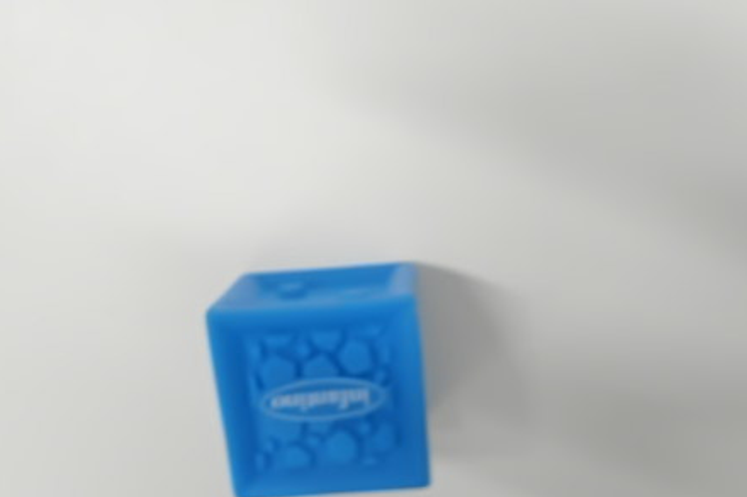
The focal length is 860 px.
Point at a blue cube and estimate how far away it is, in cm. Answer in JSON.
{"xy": [314, 348], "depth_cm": 22.2}
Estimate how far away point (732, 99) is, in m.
0.25
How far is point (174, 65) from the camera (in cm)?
25.1
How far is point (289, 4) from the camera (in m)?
0.25
